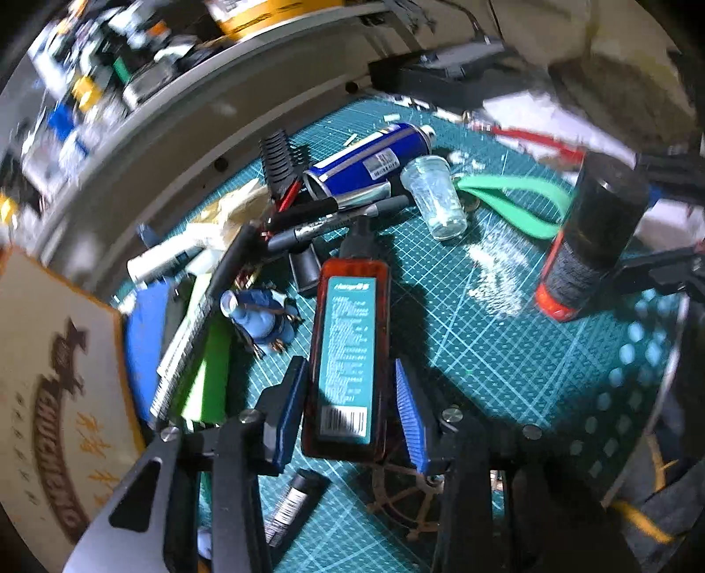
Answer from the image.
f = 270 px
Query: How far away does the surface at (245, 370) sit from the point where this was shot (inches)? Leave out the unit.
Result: 6.5
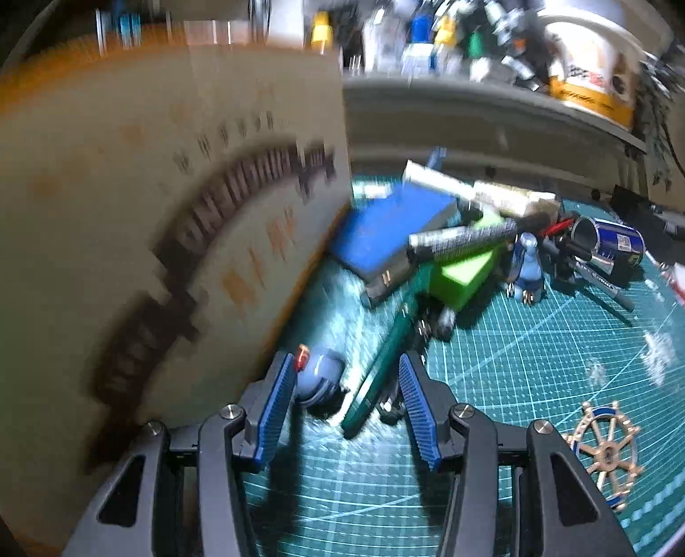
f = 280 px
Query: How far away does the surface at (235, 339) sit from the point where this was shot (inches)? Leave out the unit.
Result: 4.5
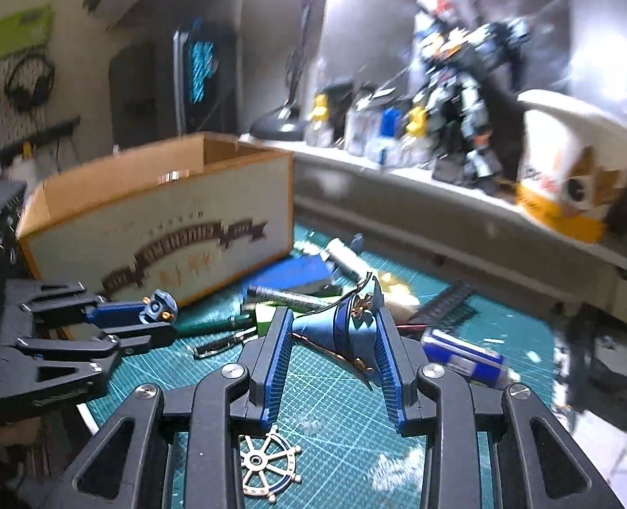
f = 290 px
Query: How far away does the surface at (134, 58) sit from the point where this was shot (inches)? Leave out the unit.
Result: 19.7
